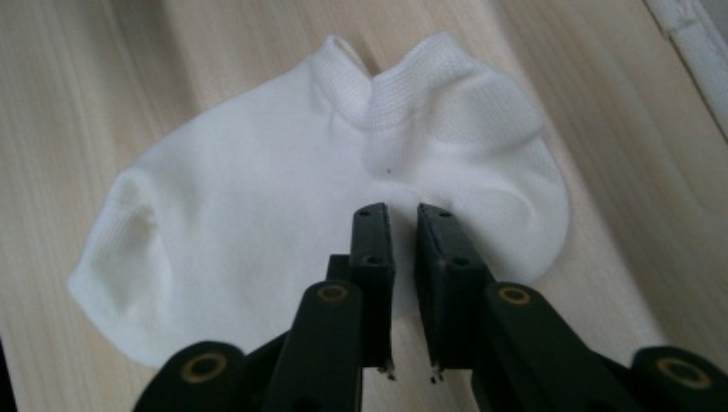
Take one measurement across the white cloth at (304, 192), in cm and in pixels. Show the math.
Real size ≈ 16.1 cm
Opposite edges: (85, 250), (543, 129)
Apparent size = √((543 − 85)² + (250 − 129)²) = 474 px
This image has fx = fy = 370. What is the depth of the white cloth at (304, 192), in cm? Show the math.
Depth = focal length × real size ÷ apparent size = 370 × 16.1 ÷ 474 = 12.6 cm
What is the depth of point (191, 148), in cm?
13.1
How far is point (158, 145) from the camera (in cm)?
13.4
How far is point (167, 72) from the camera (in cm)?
13.7
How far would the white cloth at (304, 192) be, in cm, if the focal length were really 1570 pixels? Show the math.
Depth = focal length × real size ÷ apparent size = 1570 × 16.1 ÷ 474 = 53.3 cm
